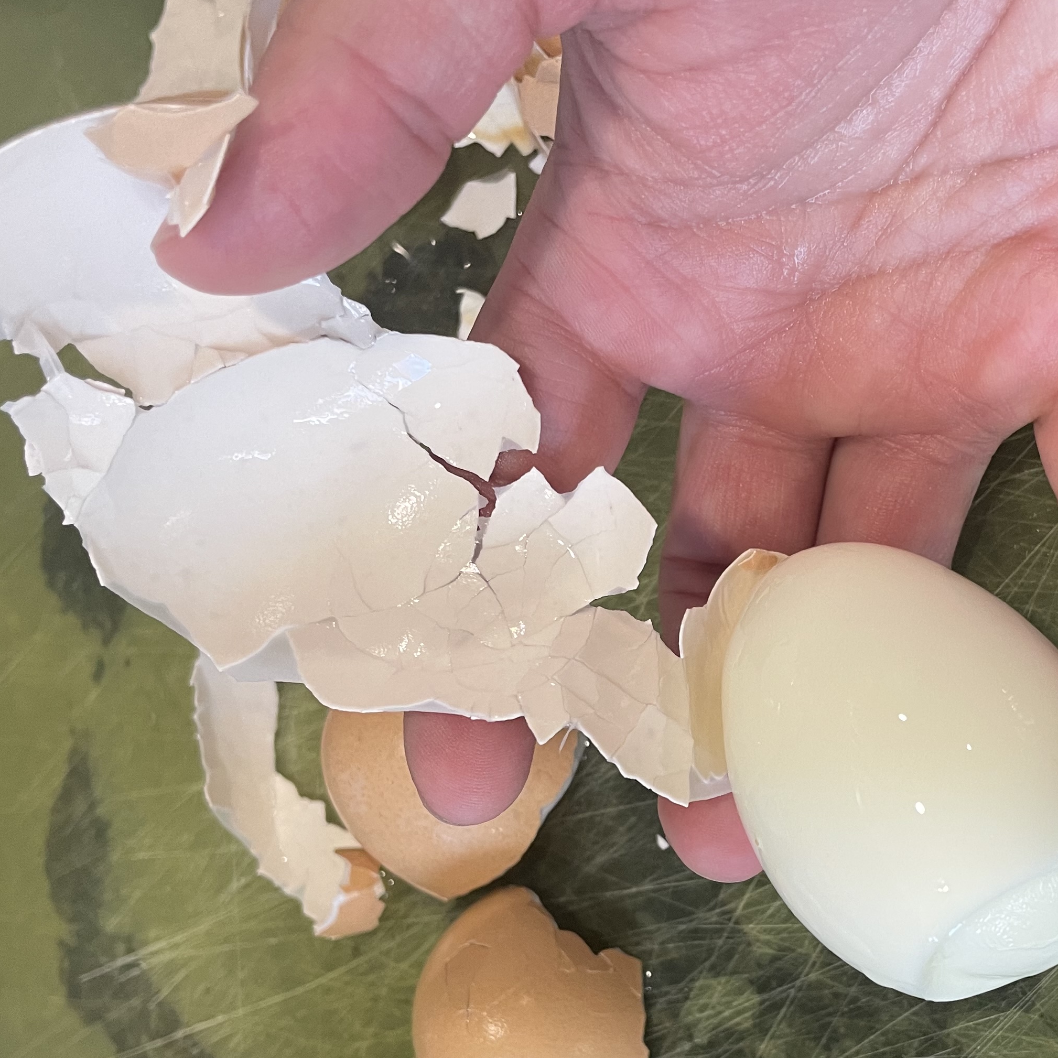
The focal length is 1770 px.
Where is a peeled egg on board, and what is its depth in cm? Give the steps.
Position in the image: (917, 772)
Edges: (748, 557), (1048, 967)
Size in the image = sqrt((1048 - 748)^2 + (967 - 557)^2) = 508 px
True size: about 5.2 cm
Depth = focal length * true size / size in the image = 1770 * 5.2 / 508 = 18.1 cm
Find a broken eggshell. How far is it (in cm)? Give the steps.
Position in the image: (296, 453)
Edges: (59, 123), (685, 799)
Size in the image = sqrt((685 - 59)^2 + (799 - 123)^2) = 921 px
True size: about 11.0 cm
Depth = focal length * true size / size in the image = 1770 * 11.0 / 921 = 21.1 cm
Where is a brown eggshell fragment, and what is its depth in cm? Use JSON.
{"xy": [528, 1032], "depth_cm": 22.1}
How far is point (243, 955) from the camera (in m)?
0.253
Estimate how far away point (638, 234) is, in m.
0.215
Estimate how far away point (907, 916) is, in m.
0.180
